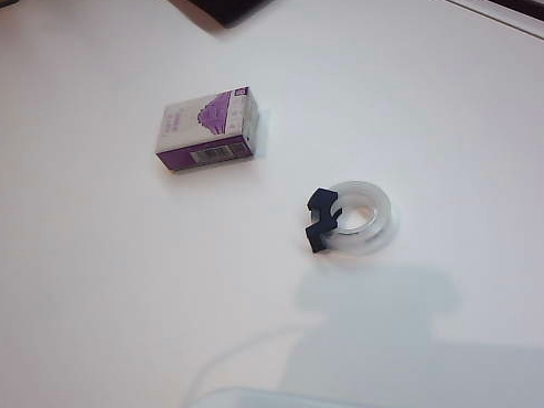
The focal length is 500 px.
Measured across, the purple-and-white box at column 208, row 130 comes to 5.6 cm.
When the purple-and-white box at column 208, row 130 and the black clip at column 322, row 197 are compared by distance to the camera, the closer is the black clip.
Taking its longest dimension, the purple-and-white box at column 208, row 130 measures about 8.1 cm.
